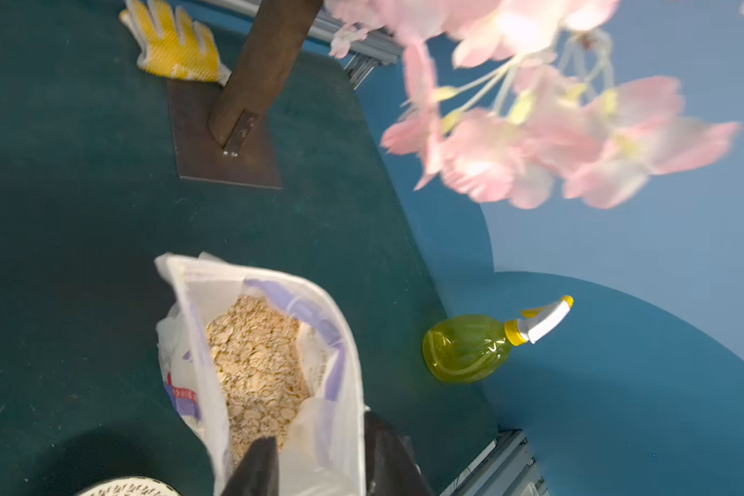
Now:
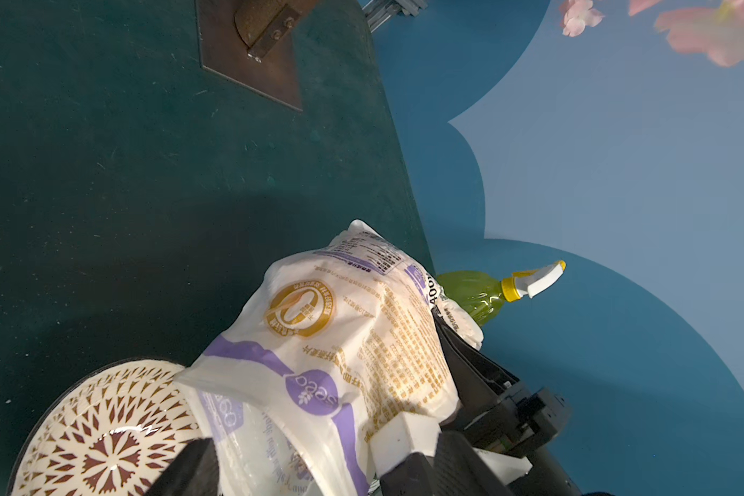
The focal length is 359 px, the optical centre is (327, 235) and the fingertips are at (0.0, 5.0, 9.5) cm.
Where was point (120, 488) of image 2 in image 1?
out of view
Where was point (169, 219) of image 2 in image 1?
[152, 327]
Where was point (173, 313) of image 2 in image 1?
[159, 417]
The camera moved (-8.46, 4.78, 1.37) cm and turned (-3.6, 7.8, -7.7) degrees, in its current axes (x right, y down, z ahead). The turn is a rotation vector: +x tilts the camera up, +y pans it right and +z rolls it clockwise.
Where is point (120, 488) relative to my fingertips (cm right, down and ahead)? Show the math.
Match in image 1: out of view, so can't triangulate
Depth ~ 22.4 cm
Right of the camera ~ -12.9 cm
Down from the camera ~ 14.7 cm
Offset = (right, down, depth) - fingertips = (-12.9, 14.7, 22.4) - (0.0, 5.0, 9.5) = (-12.9, 9.7, 12.9) cm
Between the fingers? no
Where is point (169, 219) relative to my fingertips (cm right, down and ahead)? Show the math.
Match in image 1: (152, 327)
Lens distortion: small
Without the rotation = (152, 327) rotated by (3.6, -7.8, 7.7) degrees = (79, 281)
Parallax in x = 79 - 169 = -90 px
Pixels from centre = 79 - 327 = -248 px
Depth = (focal length * move right - pixels from centre * move ahead) / parallax = (359 * (-8.46) - (-248) * 1.37) / (-90) = (-3037.14 - (-339.76)) / (-90) = -2697.38 / (-90) = 30.0 cm
Right of the camera = (x - centre x) * depth / focal length = (169 - 327) * 30.0 / 359 = -13.2 cm
Down from the camera = (y - centre y) * depth / focal length = (219 - 235) * 30.0 / 359 = -1.3 cm
Offset = (right, down, depth) - fingertips = (-13.2, -1.3, 30.0) - (0.0, 5.0, 9.5) = (-13.2, -6.3, 20.5) cm
Between the fingers? no
